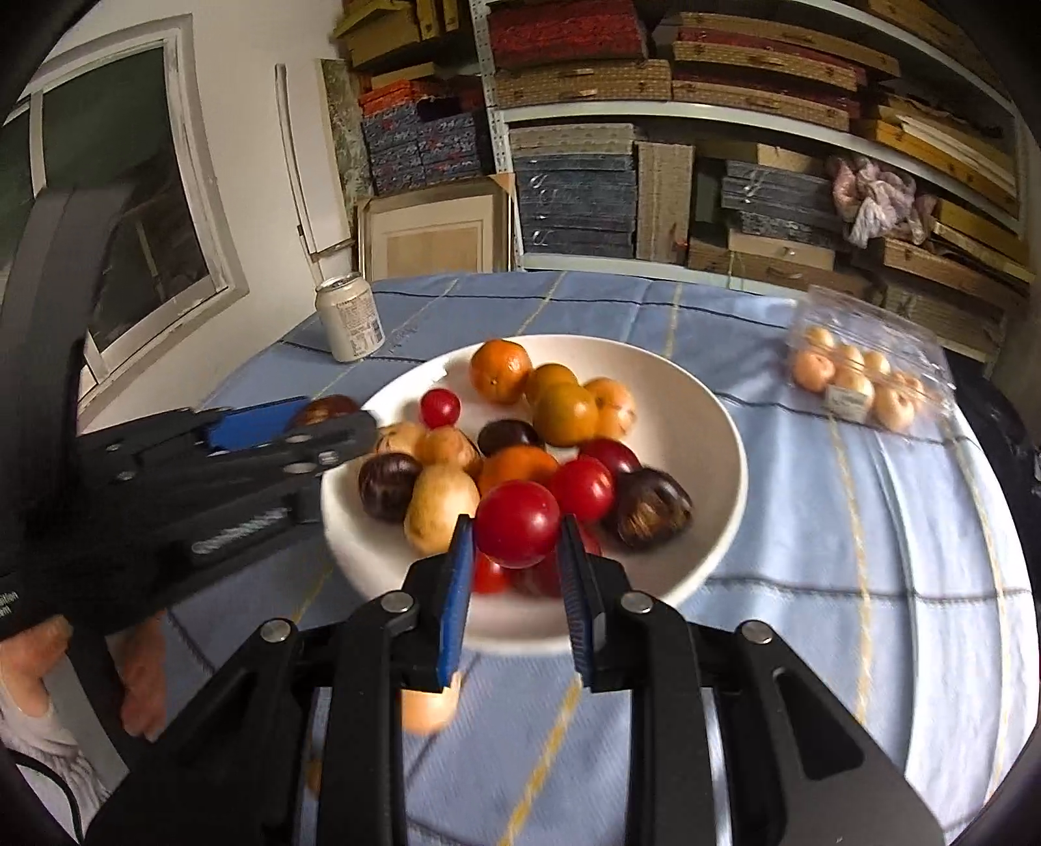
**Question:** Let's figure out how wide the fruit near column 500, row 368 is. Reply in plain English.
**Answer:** My estimate is 1.7 inches.

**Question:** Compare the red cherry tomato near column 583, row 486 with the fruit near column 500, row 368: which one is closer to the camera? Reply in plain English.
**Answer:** The red cherry tomato sits closer.

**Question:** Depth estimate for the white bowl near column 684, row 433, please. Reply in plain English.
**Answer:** The white bowl near column 684, row 433 sits about 9.8 inches away.

